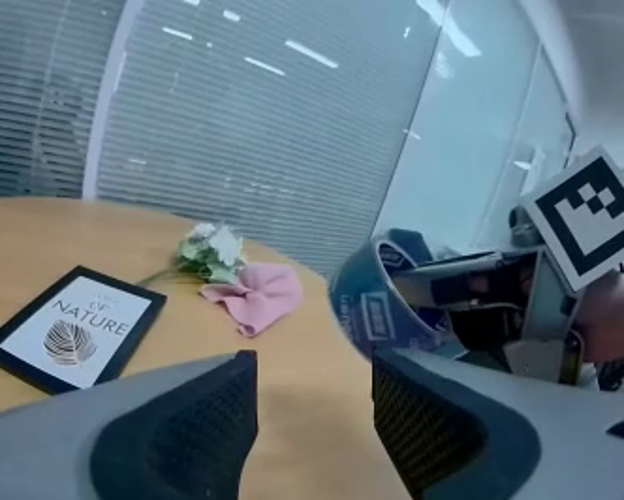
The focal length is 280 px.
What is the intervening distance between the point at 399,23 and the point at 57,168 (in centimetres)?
123.1

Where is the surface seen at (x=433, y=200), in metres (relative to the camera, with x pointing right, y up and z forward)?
(0.628, 0.247, 1.389)

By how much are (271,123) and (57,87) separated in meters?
0.608

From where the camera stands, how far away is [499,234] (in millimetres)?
2053

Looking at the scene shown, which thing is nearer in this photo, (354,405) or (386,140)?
(354,405)

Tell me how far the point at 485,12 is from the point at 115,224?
182.9cm

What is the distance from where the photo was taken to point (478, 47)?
1097mm

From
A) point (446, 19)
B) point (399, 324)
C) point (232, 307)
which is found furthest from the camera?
point (446, 19)

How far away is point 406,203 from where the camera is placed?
1289mm

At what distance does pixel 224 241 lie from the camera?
0.498m

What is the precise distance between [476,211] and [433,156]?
692 millimetres

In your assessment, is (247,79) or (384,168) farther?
(384,168)

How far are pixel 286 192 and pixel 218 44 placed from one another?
512 millimetres

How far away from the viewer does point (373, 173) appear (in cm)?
110.7

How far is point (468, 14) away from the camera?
978mm

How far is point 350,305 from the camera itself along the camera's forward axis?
0.186m

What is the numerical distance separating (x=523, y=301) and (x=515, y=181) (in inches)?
89.57

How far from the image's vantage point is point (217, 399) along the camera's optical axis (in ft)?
0.250

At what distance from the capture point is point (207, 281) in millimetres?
505

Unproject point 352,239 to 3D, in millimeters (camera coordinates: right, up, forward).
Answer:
(173, 43, 1212)

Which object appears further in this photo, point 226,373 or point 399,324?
point 399,324

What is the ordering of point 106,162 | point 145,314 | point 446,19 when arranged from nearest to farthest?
1. point 145,314
2. point 106,162
3. point 446,19

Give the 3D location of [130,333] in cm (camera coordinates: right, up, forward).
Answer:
(-22.2, -10.9, 31.4)
